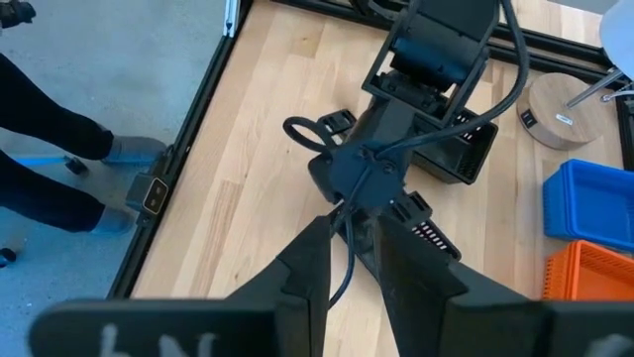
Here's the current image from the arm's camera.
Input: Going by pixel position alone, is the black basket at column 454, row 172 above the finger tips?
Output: Yes.
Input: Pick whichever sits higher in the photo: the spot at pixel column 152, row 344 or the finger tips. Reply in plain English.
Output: The finger tips are higher in the photo.
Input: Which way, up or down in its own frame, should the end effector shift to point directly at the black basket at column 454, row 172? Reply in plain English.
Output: To aim directly at the black basket at column 454, row 172, the end effector must shift, in its own frame, down.
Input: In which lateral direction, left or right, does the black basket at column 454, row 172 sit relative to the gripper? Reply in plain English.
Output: To center on the black basket at column 454, row 172, the arm must translate right.
